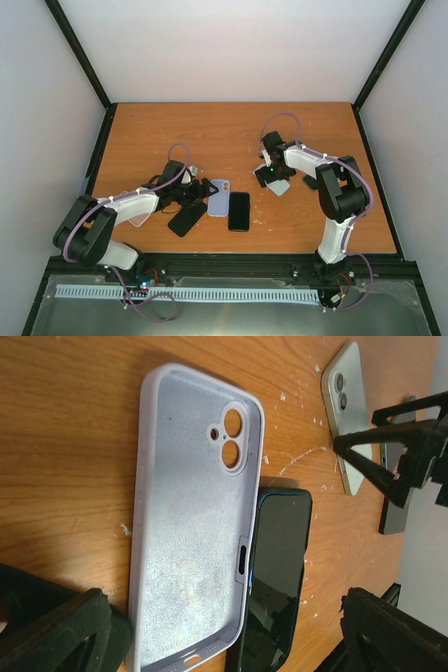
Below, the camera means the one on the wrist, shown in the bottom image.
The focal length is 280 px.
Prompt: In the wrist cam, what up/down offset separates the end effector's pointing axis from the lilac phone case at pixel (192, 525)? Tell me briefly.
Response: A correction of 1 millimeter up.

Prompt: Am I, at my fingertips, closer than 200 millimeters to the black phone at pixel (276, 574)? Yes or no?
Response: yes

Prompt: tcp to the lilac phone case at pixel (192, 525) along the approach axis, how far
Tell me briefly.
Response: Around 55 millimeters to go.

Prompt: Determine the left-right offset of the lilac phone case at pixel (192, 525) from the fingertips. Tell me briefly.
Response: It comes to 18 millimeters left.

